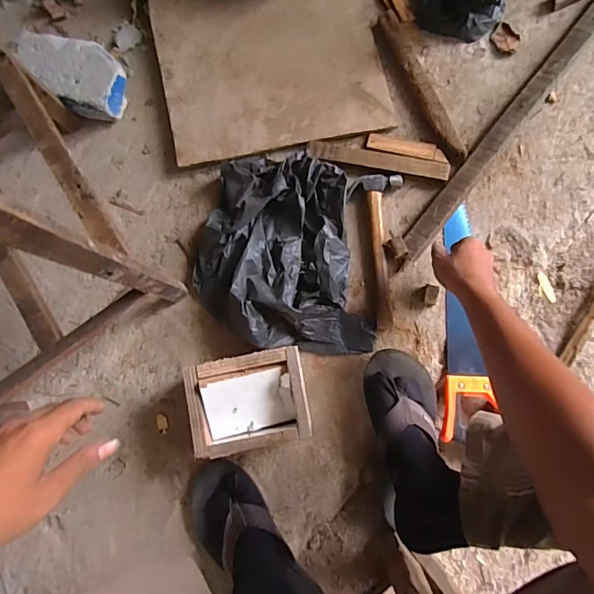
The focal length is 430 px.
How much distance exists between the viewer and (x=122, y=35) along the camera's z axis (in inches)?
30.18

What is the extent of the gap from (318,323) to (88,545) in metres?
0.49

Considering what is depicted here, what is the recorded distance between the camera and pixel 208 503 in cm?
65.7

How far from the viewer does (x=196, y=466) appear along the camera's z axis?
2.201 feet

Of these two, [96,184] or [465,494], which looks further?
[96,184]

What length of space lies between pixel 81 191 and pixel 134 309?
0.747 ft

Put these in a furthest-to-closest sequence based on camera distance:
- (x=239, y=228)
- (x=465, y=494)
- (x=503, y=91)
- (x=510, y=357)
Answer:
(x=503, y=91), (x=239, y=228), (x=465, y=494), (x=510, y=357)

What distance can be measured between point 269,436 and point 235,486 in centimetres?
11.9

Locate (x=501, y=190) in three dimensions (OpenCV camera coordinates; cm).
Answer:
(33.5, -17.6, 71.1)

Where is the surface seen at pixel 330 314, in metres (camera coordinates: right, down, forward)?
(0.052, 0.026, 0.680)

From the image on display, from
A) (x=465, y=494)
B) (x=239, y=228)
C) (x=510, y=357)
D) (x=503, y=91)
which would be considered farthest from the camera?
(x=503, y=91)

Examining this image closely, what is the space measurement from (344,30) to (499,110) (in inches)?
11.90

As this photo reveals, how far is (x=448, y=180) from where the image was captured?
69.7 cm

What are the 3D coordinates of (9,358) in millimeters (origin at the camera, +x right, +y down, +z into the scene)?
(-490, 102, 729)

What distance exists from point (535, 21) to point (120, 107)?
2.411 ft

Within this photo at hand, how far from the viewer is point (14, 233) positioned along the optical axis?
0.32 m

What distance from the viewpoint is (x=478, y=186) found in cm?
71.3

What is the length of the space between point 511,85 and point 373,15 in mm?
269

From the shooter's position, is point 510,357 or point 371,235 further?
point 371,235

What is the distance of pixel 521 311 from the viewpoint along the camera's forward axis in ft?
2.37

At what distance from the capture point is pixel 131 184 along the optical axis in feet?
2.43

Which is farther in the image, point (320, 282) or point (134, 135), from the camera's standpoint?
point (134, 135)

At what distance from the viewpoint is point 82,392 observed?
0.71 meters
